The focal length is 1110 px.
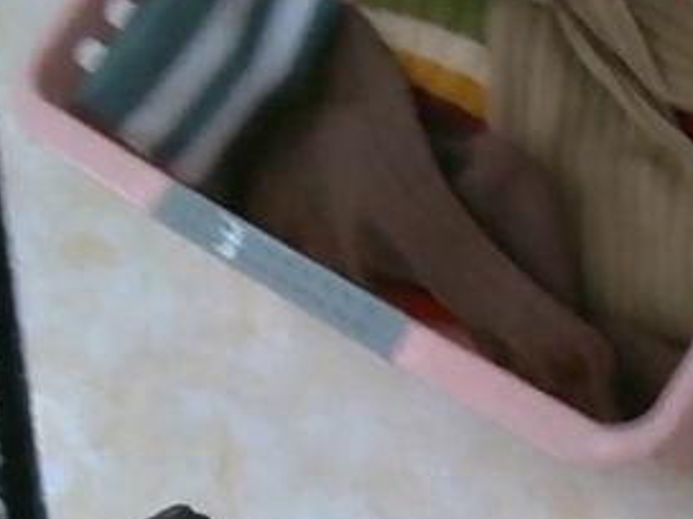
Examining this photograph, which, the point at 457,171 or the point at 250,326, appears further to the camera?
the point at 250,326

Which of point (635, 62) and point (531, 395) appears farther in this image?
point (635, 62)

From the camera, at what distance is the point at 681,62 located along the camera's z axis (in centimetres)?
30.0

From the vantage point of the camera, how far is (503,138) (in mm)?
302

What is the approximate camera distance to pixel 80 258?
409 mm

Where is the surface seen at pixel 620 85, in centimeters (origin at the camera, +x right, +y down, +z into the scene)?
(7.6, -4.8, 30.1)

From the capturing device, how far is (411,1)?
0.340 meters

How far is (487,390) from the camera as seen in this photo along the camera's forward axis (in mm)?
239

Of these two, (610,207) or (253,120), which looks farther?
(253,120)

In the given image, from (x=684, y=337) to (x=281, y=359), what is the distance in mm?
135

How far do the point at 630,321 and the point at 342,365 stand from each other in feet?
0.323

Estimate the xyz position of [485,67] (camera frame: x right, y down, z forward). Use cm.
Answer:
(4.1, -5.5, 32.3)

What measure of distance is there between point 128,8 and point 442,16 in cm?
8.8

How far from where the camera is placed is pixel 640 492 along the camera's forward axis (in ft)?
0.977

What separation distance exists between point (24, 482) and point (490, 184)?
195mm

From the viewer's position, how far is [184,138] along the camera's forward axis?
0.341 meters

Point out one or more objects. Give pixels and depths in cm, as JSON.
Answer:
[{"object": "brown sock", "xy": [388, 174], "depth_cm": 30.1}]

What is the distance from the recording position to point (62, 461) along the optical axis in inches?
15.08
